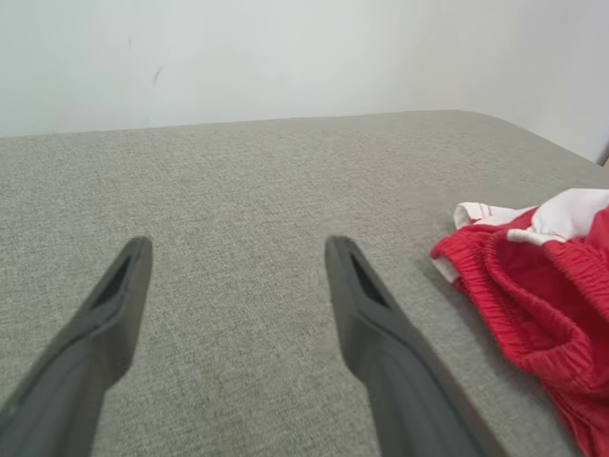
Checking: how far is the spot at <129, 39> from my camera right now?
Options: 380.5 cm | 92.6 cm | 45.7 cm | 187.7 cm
45.7 cm
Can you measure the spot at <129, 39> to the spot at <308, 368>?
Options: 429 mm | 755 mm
429 mm
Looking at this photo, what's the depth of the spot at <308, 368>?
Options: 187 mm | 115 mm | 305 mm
187 mm
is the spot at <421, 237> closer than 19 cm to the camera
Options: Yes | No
No
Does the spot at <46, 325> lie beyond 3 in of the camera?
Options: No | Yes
Yes
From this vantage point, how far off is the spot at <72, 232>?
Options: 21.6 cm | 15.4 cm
21.6 cm
